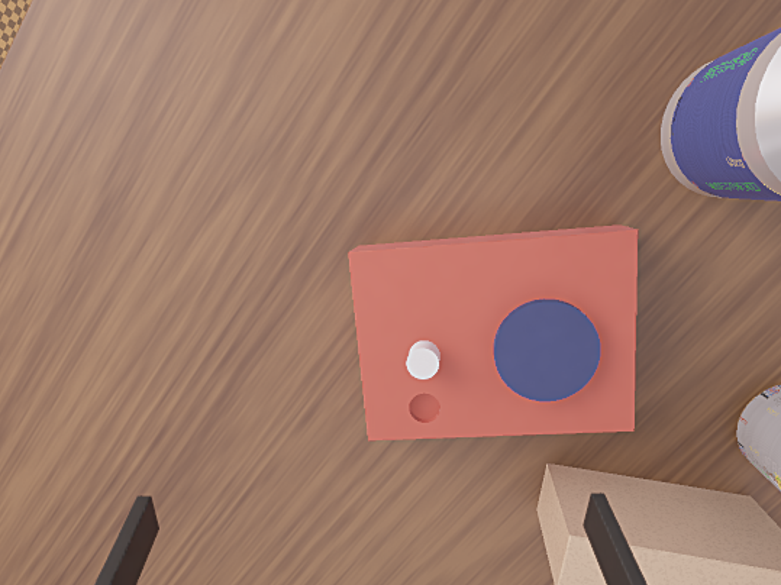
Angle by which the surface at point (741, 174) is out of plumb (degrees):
0
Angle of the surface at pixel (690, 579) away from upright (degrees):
90
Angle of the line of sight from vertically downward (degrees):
12
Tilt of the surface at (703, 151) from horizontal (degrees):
90
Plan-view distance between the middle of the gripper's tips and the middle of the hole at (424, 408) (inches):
1.9
